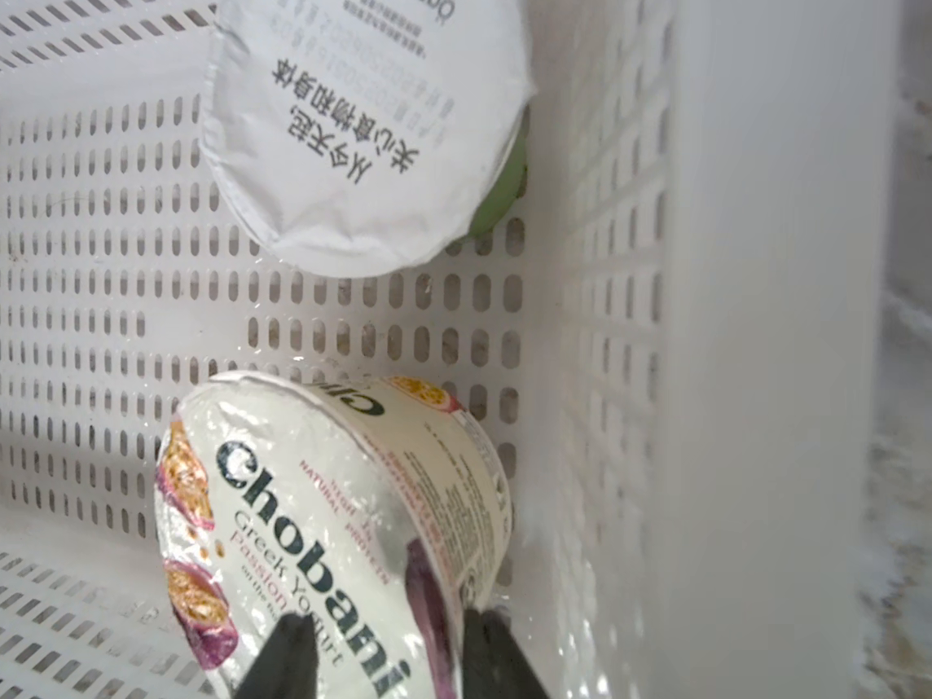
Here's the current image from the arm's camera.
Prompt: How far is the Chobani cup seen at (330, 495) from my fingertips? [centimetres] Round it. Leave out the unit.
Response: 3

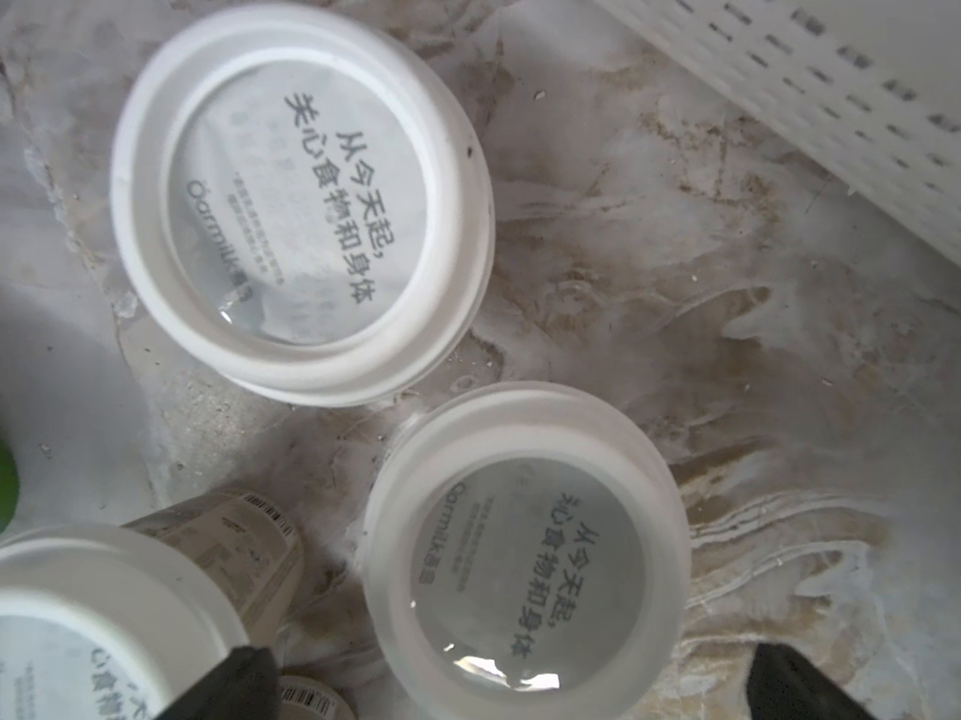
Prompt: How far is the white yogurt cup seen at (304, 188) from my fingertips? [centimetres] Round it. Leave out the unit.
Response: 10

